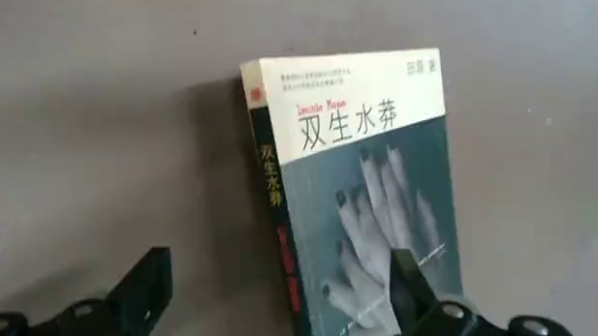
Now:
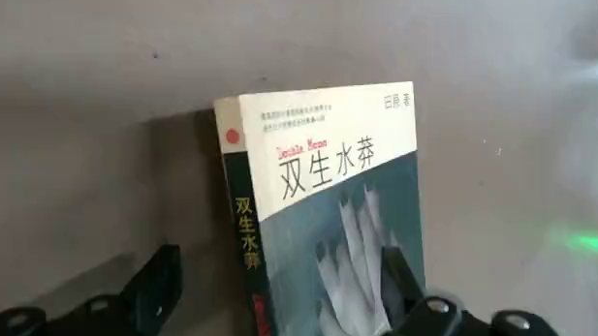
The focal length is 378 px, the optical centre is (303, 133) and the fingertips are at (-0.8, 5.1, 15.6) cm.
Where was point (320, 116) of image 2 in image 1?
[339, 79]
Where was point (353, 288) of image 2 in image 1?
[375, 234]
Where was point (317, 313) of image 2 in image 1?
[338, 252]
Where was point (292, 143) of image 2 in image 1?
[311, 102]
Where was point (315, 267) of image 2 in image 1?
[336, 211]
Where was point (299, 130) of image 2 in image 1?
[317, 90]
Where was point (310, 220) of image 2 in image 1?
[330, 170]
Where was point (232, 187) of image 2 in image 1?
[257, 138]
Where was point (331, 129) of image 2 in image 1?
[351, 91]
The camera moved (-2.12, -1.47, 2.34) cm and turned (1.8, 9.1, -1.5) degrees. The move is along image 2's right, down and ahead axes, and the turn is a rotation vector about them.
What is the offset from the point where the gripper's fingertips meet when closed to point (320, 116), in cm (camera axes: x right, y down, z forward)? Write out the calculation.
In image 1: (339, 79)
Lens distortion: small
Corrected for the turn = (339, 79) rotated by (-1.8, -9.1, 1.5) degrees = (280, 91)
Disparity in x = 280 - 320 = -40 px
Pixels from centre = 280 - 303 = -23 px
Depth = (focal length * move right - pixels from centre * move ahead) / disparity = (378 * (-2.12) - (-23) * 2.34) / (-40) = (-801.36 - (-53.82)) / (-40) = -747.54 / (-40) = 18.7 cm
Right of the camera = (x - centre x) * depth / focal length = (320 - 303) * 18.7 / 378 = 0.8 cm
Down from the camera = (y - centre y) * depth / focal length = (116 - 133) * 18.7 / 378 = -0.8 cm
From the fingertips = (right, down, depth) - fingertips = (0.8, -0.8, 18.7) - (-0.8, 5.1, 15.6) = (1.6, -5.9, 3.1) cm
Between the fingers? no
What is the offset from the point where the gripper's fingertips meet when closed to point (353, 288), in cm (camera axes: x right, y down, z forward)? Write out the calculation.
In image 1: (375, 234)
Lens distortion: small
Corrected for the turn = (375, 234) rotated by (-1.8, -9.1, 1.5) degrees = (312, 246)
Disparity in y = 246 - 288 = -42 px
Pixels from centre = 246 - 133 = 113 px
Depth = (focal length * move down - pixels from centre * move ahead) / disparity = (378 * (-1.47) - 113 * 2.34) / (-42) = (-555.66 - 264.42) / (-42) = -820.08 / (-42) = 19.5 cm
Right of the camera = (x - centre x) * depth / focal length = (353 - 303) * 19.5 / 378 = 2.6 cm
Down from the camera = (y - centre y) * depth / focal length = (288 - 133) * 19.5 / 378 = 8.0 cm
From the fingertips = (right, down, depth) - fingertips = (2.6, 8.0, 19.5) - (-0.8, 5.1, 15.6) = (3.4, 2.9, 3.9) cm
Between the fingers? no
